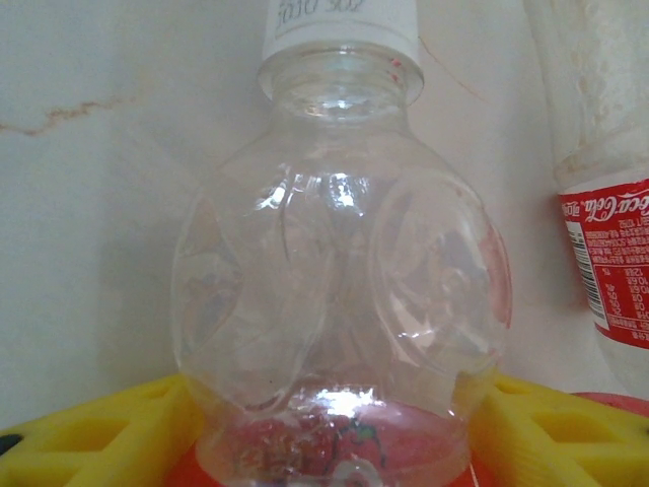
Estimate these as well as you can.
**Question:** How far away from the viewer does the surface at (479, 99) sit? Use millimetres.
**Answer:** Maybe 124 mm.

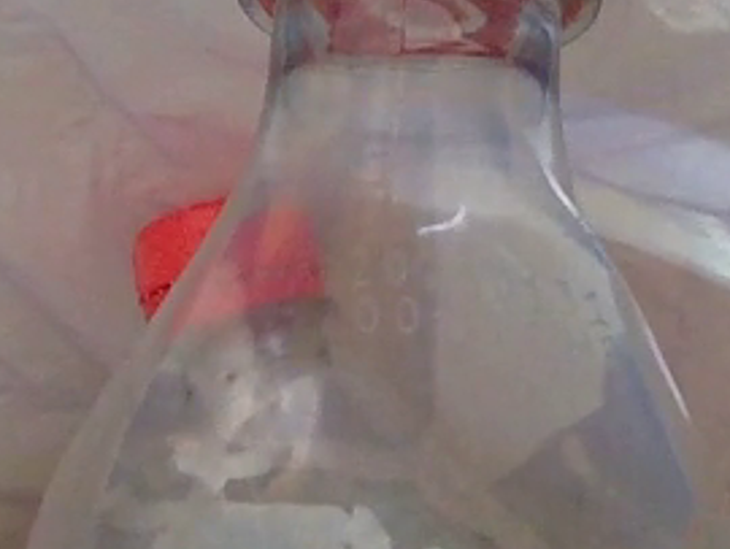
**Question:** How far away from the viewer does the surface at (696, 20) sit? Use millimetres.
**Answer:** Maybe 147 mm.

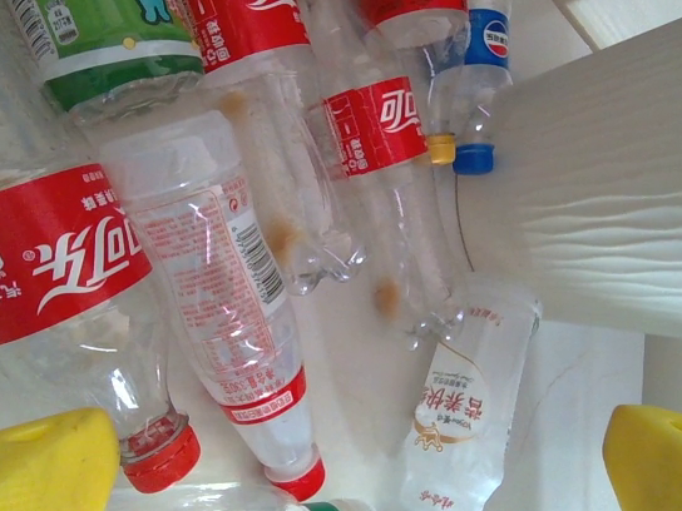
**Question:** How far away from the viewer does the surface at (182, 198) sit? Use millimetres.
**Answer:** Maybe 196 mm.

